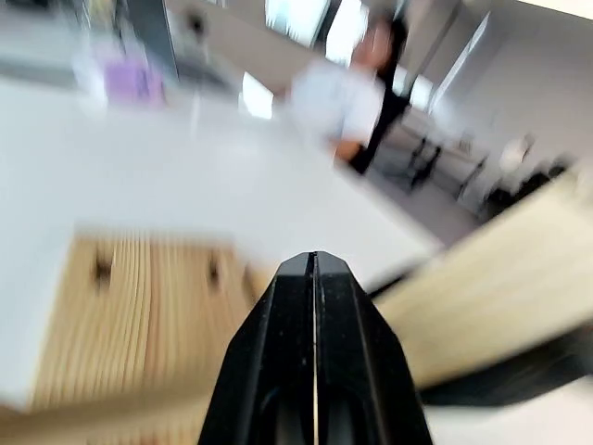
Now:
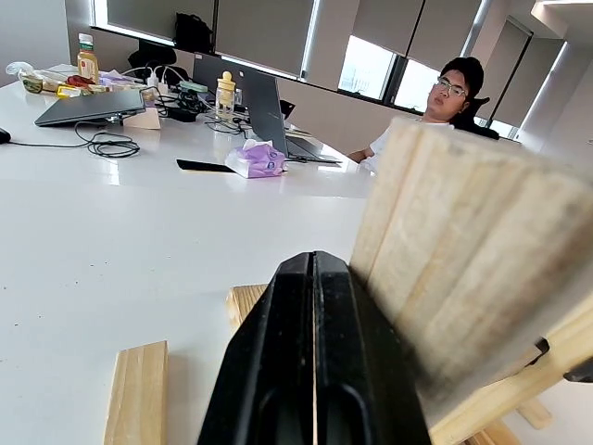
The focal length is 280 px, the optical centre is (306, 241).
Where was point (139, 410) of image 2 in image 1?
out of view
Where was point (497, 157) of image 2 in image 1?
moved
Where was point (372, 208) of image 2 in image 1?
moved
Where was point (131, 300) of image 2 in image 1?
out of view
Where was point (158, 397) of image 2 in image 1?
out of view
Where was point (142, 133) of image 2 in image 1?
out of view
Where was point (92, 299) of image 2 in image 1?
out of view
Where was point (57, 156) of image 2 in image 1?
out of view
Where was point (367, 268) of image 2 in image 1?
moved
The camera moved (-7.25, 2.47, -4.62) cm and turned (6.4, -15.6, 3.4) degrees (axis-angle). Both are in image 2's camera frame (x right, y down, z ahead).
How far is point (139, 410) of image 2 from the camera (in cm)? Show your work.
In image 1: out of view, so can't triangulate
Estimated depth ~ 18.8 cm
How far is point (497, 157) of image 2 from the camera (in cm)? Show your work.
In image 1: it moved, so can't triangulate
Estimated depth ~ 5.4 cm
